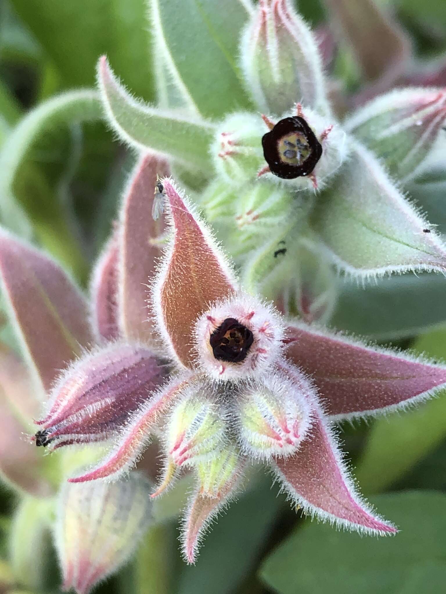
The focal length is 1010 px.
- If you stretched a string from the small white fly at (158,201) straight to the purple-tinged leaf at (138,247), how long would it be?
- Around 0.4 cm.
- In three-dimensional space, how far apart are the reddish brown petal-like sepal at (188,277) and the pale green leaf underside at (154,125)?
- Around 1.4 cm.
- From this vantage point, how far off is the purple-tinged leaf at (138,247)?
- Around 6.4 cm.
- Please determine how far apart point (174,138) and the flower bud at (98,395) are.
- Around 1.8 cm.
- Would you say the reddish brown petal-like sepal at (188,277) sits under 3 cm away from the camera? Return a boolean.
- False
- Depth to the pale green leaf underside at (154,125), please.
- Around 6.3 cm.
